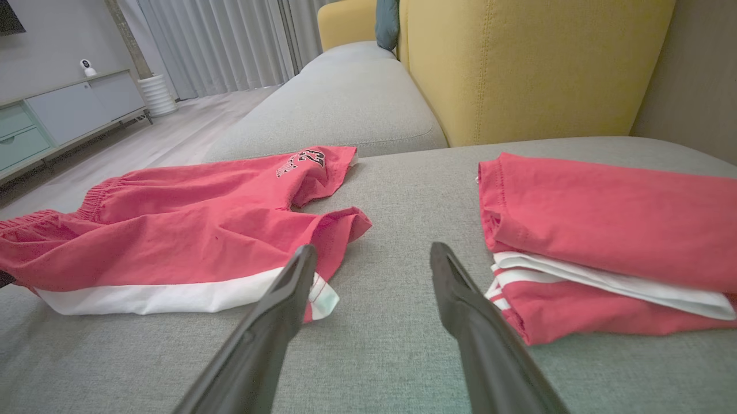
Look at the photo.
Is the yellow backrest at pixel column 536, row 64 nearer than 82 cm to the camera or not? Yep.
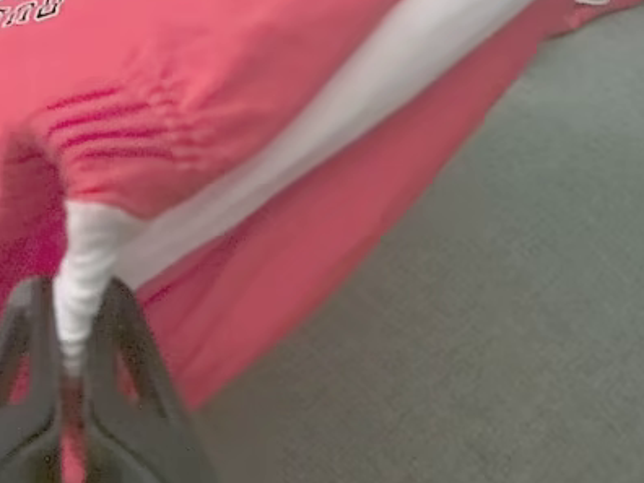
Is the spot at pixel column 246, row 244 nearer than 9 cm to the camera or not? Nope.
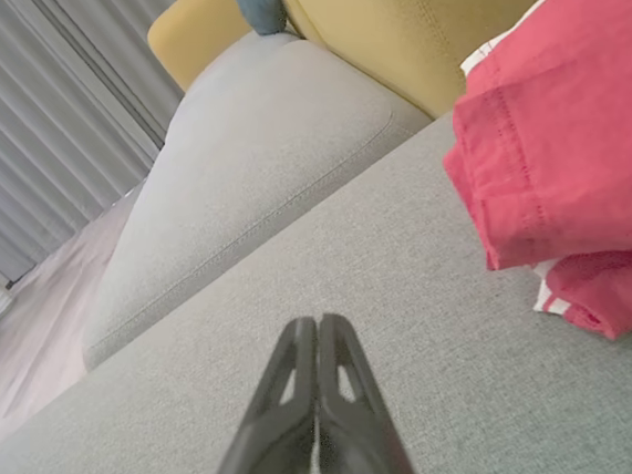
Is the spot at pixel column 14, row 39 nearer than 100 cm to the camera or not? Nope.
